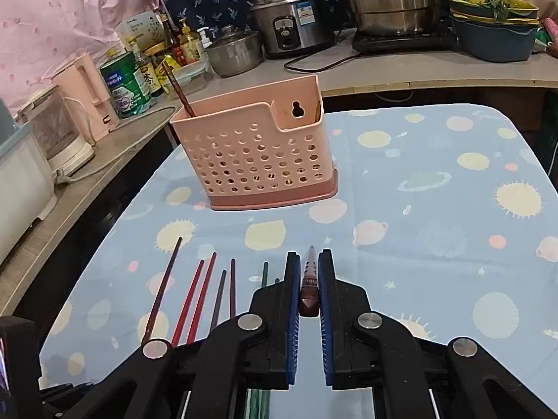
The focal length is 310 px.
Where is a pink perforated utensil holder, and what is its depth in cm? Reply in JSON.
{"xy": [257, 150], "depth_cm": 35.7}
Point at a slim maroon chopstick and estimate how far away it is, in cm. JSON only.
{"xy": [183, 315], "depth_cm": 29.2}
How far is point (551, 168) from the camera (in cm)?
68.4
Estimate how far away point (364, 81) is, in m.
0.614
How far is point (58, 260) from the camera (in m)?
0.620
